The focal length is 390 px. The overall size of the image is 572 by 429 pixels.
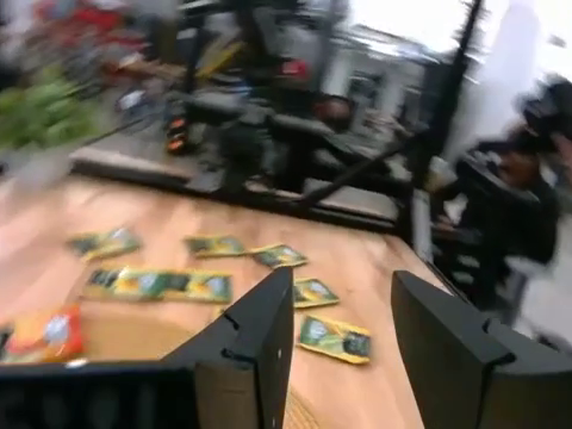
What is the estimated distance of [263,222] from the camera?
2.368 ft

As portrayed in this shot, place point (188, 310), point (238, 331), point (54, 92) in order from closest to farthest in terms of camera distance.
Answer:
point (238, 331)
point (188, 310)
point (54, 92)

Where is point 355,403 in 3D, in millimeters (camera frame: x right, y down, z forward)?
(64, 173, 347)

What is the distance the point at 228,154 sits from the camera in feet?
2.473

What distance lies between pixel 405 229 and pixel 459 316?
737 mm

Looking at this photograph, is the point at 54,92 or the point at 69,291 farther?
the point at 54,92

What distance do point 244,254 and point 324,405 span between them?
0.285m

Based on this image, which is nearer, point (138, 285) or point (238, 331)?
point (238, 331)

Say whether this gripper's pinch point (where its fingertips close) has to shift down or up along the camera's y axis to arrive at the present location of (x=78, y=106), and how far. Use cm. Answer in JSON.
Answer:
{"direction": "up", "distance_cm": 19.0}

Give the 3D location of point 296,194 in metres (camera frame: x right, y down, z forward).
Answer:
(0.022, -0.040, 0.782)

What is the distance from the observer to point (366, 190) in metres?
0.815

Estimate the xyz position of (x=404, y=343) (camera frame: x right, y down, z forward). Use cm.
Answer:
(2.9, 3.2, 9.3)

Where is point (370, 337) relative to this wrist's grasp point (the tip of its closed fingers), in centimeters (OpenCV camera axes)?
(8.2, 12.6, 34.0)

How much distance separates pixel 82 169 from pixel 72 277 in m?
0.356

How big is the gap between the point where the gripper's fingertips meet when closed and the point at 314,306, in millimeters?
396

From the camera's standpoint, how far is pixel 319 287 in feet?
1.751

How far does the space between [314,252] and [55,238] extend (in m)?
0.366

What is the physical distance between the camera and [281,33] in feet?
2.191

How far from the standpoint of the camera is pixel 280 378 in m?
0.082

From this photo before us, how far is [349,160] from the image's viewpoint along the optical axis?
0.807 m

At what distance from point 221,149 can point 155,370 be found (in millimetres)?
740

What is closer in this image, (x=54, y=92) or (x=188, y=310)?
(x=188, y=310)

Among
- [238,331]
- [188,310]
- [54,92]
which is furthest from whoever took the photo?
[54,92]

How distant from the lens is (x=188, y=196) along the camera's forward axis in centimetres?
76.3

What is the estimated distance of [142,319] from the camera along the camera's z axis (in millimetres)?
397

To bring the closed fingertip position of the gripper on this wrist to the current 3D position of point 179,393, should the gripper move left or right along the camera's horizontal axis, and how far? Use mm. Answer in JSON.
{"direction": "left", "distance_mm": 28}

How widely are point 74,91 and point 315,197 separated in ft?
1.447
